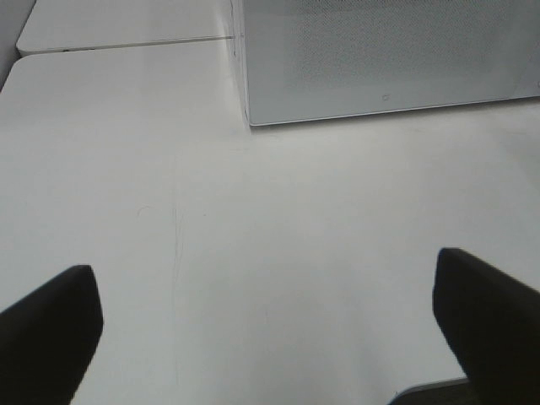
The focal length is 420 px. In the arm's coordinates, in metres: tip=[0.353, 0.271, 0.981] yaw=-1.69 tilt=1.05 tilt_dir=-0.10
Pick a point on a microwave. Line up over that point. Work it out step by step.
Microwave: pixel (314, 59)
Spot straight below the gripper: below the picture
Gap right in the picture ≈ 0.050 m
Gap up in the picture ≈ 0.343 m
Picture right, in the arm's axes = (cos(yaw), sin(yaw)) = (cos(-1.69), sin(-1.69)) = (-0.119, -0.993)
Picture up, in the arm's axes = (-sin(yaw), cos(yaw)) = (0.993, -0.119)
Move = gap right × picture right + gap up × picture up = 0.050 × (-0.119, -0.993) + 0.343 × (0.993, -0.119) = (0.335, -0.090) m
Goal = tip + move = (0.353, 0.271) + (0.335, -0.090) = (0.688, 0.181) m
Length of the move = √(0.335² + (-0.090)²) = 0.347 m
Lined up before the move (within 0.02 m)? 0.347 ≥ 0.02, so no
